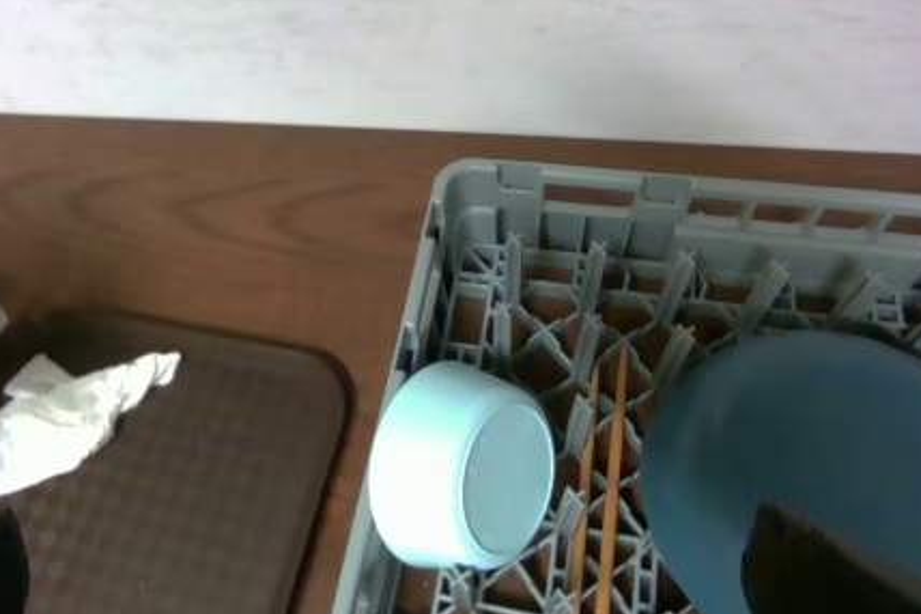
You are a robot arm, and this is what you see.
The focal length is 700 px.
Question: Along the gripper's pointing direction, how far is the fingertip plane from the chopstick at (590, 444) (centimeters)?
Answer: 30.4 cm

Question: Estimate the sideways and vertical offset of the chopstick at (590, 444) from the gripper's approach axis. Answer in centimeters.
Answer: right by 12.8 cm, then down by 19.6 cm

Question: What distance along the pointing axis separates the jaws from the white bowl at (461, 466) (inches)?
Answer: 8.5 in

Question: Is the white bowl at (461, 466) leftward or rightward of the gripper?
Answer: right

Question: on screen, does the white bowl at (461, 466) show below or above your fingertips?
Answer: above

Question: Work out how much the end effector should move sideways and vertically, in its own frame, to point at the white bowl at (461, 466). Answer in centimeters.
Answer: right by 3.5 cm, then down by 14.7 cm

